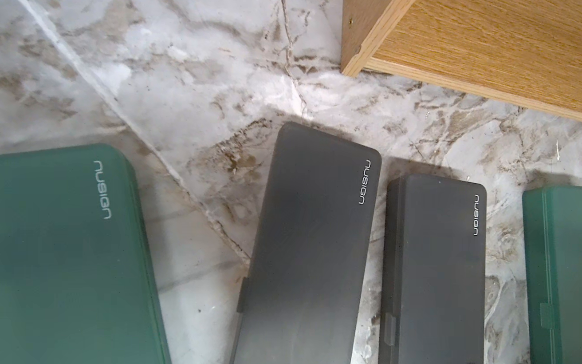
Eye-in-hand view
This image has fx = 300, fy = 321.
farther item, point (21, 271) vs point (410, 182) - point (410, 182)
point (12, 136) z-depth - 17.5 cm
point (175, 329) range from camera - 17.2 cm
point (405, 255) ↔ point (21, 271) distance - 19.8 cm
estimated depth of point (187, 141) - 19.3 cm
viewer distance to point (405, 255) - 18.3 cm
